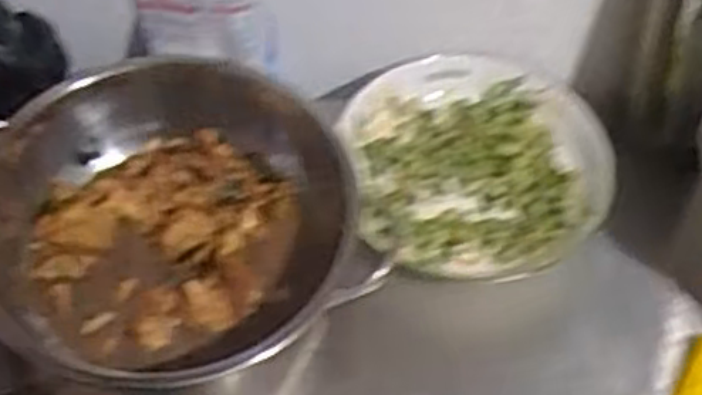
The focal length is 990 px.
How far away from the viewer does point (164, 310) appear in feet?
2.29

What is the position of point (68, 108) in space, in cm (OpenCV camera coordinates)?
(-21.6, -6.8, 75.4)

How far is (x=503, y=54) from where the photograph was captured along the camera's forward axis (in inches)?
32.21

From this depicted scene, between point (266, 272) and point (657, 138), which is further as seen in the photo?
point (657, 138)

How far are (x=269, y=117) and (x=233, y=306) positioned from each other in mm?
165

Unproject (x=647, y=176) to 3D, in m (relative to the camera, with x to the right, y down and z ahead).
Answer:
(0.243, -0.017, 0.827)

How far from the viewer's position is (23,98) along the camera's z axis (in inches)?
29.04

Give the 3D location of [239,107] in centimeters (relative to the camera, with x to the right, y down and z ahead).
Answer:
(-8.8, -7.1, 78.1)

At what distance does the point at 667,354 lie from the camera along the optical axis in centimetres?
69.3

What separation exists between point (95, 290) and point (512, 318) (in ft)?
0.99

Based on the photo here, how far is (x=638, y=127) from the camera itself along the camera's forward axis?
808 mm

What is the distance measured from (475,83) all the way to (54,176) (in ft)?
1.13

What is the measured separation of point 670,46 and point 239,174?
0.34 metres

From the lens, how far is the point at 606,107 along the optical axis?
0.84m

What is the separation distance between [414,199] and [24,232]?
0.30 metres

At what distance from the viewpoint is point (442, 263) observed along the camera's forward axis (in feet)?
2.36

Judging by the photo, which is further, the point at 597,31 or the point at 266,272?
the point at 597,31

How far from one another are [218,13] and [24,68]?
0.510ft

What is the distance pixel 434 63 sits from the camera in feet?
2.68

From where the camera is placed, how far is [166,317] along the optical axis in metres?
0.69

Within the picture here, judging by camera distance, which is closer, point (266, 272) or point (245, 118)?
point (266, 272)
